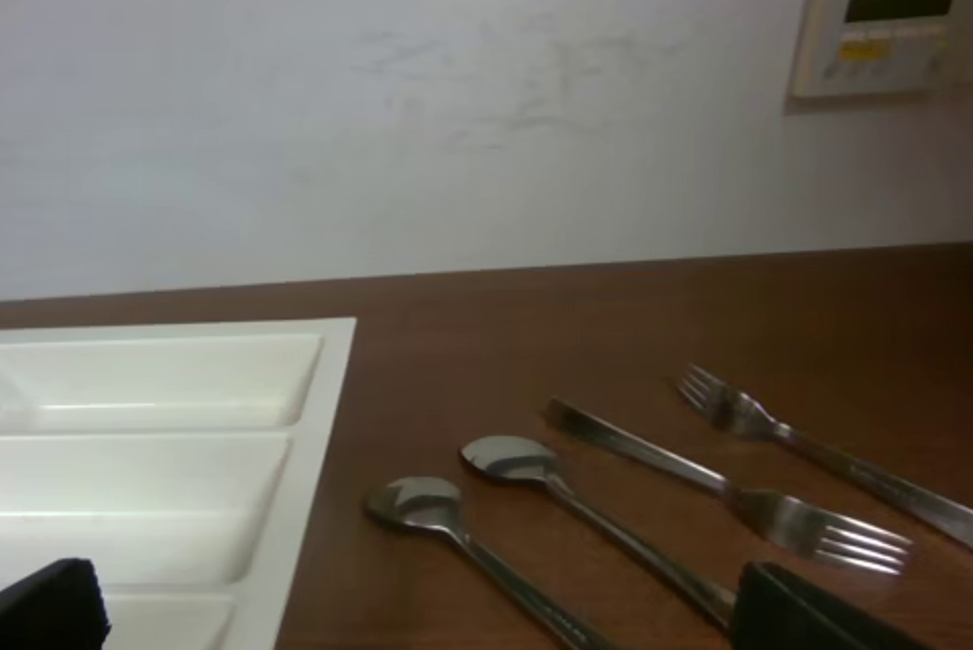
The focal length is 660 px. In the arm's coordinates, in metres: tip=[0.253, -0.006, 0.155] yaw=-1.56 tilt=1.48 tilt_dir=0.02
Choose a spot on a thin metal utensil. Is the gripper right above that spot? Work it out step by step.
Thin metal utensil: pixel (833, 538)
Where the gripper would land: below the picture
Gap right in the picture: about 0.192 m
Gap up in the picture: about 0.164 m
Picture right, in the arm's axes = (cos(yaw), sin(yaw)) = (cos(-1.56), sin(-1.56)) = (0.011, -1.000)
Picture up, in the arm's axes = (-sin(yaw), cos(yaw)) = (1.000, 0.011)
Move = gap right * picture right + gap up * picture up = 0.192 * (0.011, -1.000) + 0.164 * (1.000, 0.011) = (0.166, -0.190) m
Target = tip + move = (0.253, -0.006) + (0.166, -0.190) = (0.419, -0.196) m
Distance to move = sqrt(0.166^2 + (-0.190)^2) = 0.252 m
Lined up (within 0.02 m)? 0.252 >= 0.02, so no
